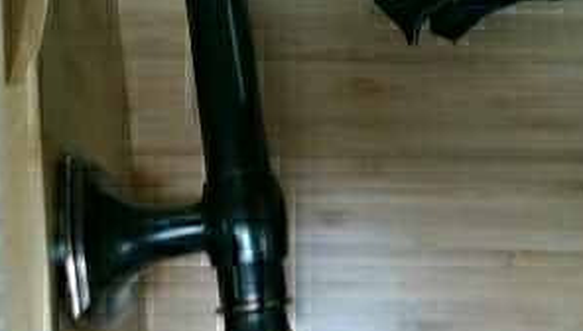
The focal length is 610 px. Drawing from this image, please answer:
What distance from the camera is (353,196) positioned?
25.9 cm

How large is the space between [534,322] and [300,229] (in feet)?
0.336

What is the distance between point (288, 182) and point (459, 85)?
0.087 metres

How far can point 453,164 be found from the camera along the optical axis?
0.259 m

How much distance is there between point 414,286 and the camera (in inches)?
9.86

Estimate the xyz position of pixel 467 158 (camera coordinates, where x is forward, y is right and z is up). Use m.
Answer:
(0.259, 0.076, 0.003)

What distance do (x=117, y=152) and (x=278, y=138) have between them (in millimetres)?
67

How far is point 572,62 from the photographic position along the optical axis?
10.44 inches

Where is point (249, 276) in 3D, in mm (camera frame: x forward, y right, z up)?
(193, -13, -35)

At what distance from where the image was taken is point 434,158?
26.0 cm

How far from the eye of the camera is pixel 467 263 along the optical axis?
0.825ft

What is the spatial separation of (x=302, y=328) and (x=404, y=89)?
111 mm

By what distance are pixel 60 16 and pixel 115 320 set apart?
0.335ft

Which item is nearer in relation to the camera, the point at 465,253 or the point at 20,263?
the point at 20,263

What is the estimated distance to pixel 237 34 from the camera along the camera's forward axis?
8.36 inches

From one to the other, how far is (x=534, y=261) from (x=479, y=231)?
2.5 centimetres

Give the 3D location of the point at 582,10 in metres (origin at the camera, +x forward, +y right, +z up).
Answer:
(0.270, 0.131, 0.070)

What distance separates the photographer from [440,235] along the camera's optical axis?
0.254 meters

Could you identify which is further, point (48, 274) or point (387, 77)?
point (387, 77)

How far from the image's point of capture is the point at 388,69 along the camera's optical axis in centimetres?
26.9

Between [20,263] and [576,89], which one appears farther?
[576,89]
